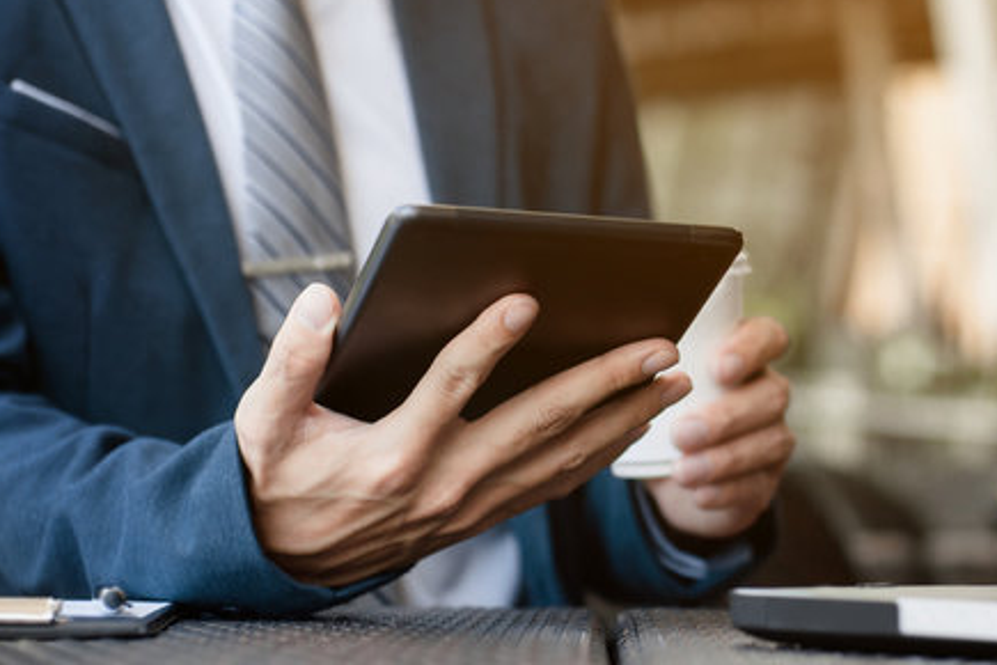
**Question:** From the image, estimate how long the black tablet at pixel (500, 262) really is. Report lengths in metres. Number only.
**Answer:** 0.2

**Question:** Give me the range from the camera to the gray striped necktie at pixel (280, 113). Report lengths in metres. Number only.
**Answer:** 1.4

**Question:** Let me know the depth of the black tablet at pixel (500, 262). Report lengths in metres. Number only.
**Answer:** 1.1

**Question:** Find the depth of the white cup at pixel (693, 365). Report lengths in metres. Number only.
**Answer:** 1.3

